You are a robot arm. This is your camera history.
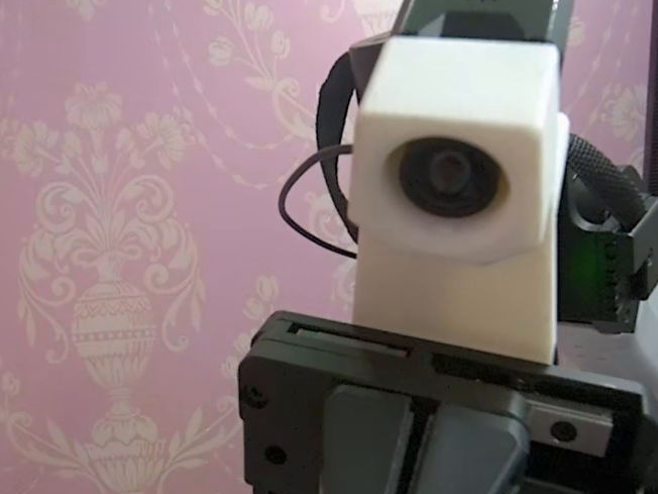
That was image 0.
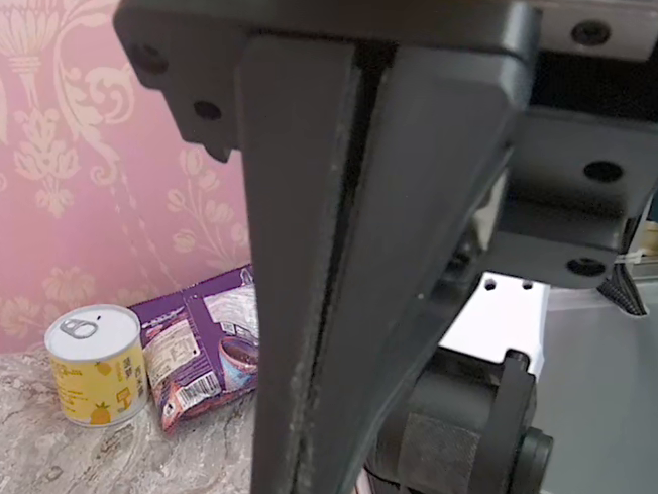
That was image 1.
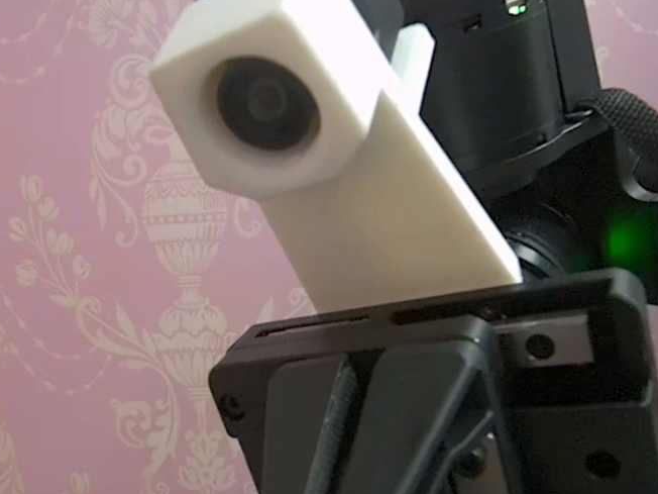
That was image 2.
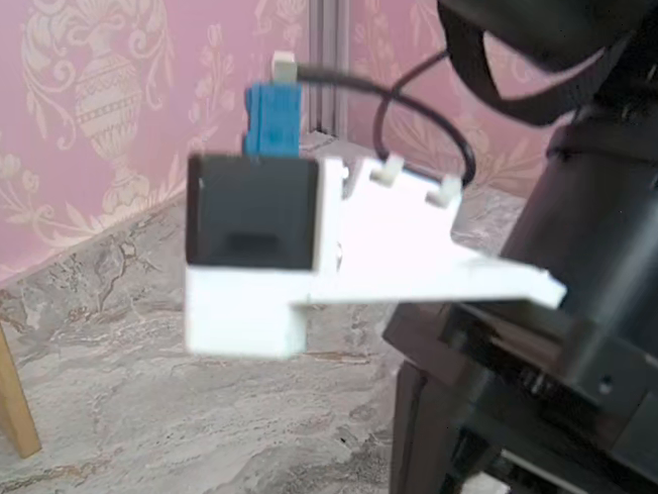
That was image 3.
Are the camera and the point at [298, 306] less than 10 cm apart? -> no
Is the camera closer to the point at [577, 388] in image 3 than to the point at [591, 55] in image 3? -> yes
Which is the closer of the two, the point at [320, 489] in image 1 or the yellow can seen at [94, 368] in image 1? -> The point at [320, 489] in image 1 and the yellow can seen at [94, 368] in image 1 differ in depth, and the closer of them is the point at [320, 489] in image 1.
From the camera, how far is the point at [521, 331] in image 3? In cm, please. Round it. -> The z-distance from the camera to the point at [521, 331] in image 3 is 16 cm.
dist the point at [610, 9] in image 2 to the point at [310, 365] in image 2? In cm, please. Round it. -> The distance of the point at [610, 9] in image 2 from the point at [310, 365] in image 2 is about 56 cm.
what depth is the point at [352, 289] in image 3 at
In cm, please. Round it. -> Measured from the camera, the point at [352, 289] in image 3 is 16 cm away.
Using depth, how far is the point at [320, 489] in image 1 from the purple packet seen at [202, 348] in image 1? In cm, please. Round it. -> In the real scene, the point at [320, 489] in image 1 and the purple packet seen at [202, 348] in image 1 are separated by 47 cm, point to point.
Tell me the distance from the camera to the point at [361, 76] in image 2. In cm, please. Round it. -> From the lens, the point at [361, 76] in image 2 is about 12 cm away.
